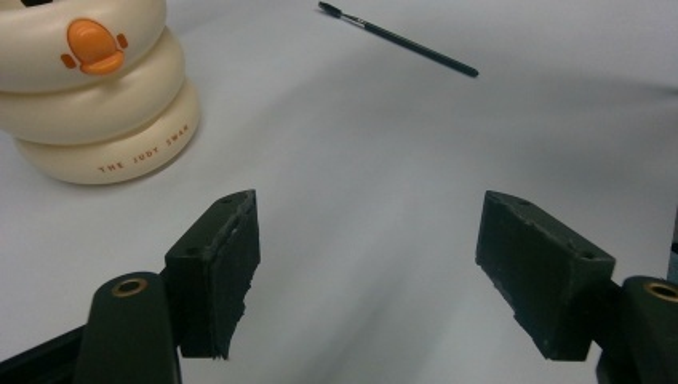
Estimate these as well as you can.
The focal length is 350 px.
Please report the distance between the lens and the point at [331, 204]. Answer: It's about 208 millimeters away.
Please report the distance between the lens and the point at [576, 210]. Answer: It's about 215 millimeters away.
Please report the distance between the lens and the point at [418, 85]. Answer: It's about 280 millimeters away.
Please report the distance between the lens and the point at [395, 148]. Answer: It's about 238 millimeters away.
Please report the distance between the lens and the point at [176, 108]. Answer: It's about 204 millimeters away.
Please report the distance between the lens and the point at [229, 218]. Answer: It's about 84 millimeters away.
